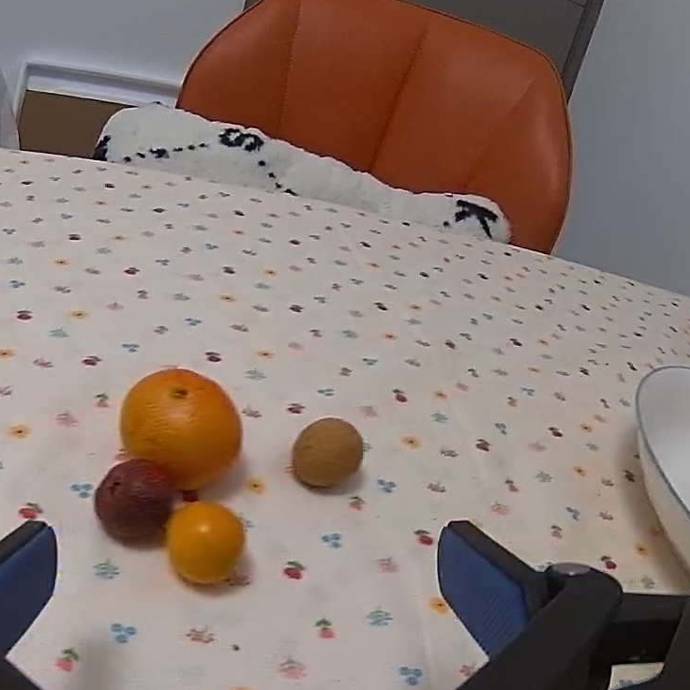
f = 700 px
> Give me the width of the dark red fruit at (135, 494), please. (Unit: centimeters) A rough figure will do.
2
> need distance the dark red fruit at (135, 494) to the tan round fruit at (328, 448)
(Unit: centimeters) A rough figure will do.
8
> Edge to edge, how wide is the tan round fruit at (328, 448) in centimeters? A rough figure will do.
3
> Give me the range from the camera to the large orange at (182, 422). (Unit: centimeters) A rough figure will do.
23
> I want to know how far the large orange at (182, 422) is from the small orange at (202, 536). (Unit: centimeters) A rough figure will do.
4
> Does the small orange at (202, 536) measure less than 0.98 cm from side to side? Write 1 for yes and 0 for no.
0
